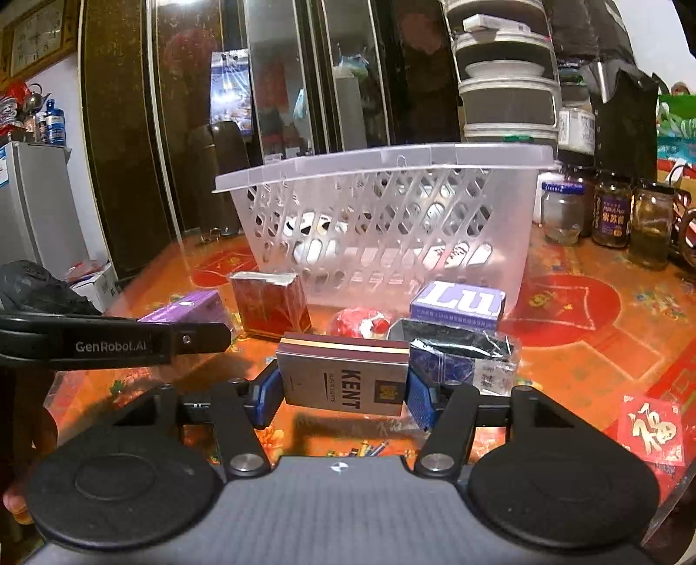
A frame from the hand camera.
I need to know: is the spot at pixel (590, 320) over 0.5 meters from the camera?
(A) Yes
(B) No
B
For my depth test, please say which of the spot at pixel (150, 343) and the spot at pixel (148, 301) is the farther object.
(A) the spot at pixel (148, 301)
(B) the spot at pixel (150, 343)
A
The spot at pixel (109, 407) is how far from the camera?
(A) 0.11 meters
(B) 0.33 meters
(C) 0.19 meters
(D) 0.06 meters
C
Between the spot at pixel (412, 227) and the spot at pixel (432, 176), which is nearer the lens?
(A) the spot at pixel (432, 176)
(B) the spot at pixel (412, 227)
A
How far apart, point to point, are the spot at pixel (525, 77) and the spot at pixel (150, 343)?
(A) 0.70 meters
(B) 0.34 meters
A
